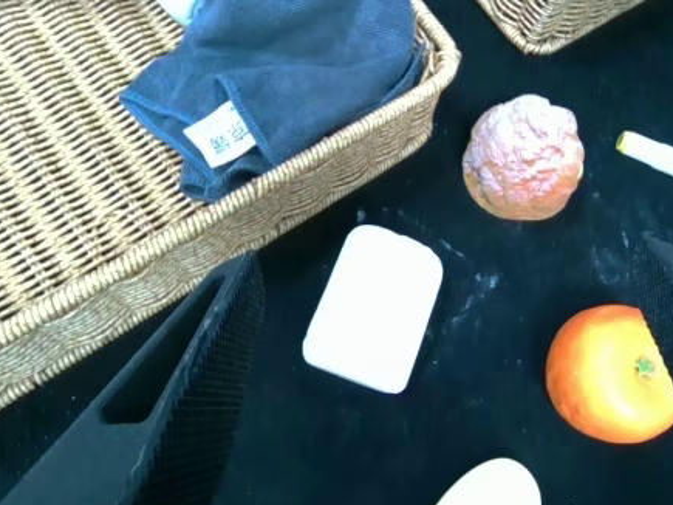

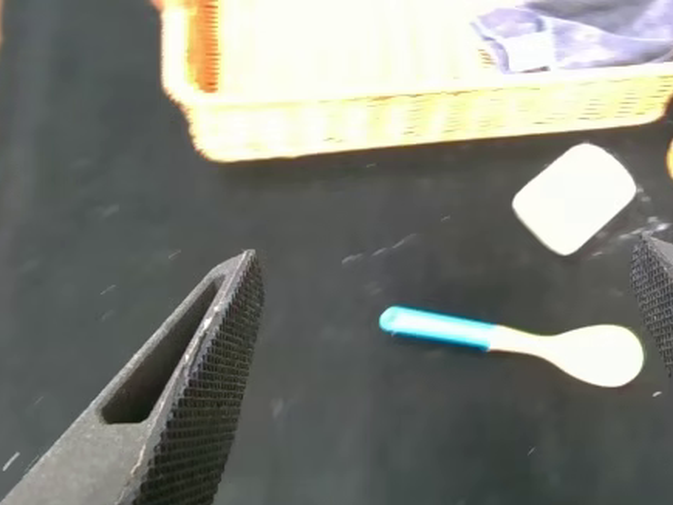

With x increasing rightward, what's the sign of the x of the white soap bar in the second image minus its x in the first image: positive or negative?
positive

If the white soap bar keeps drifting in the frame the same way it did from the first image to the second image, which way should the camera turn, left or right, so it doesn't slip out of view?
right

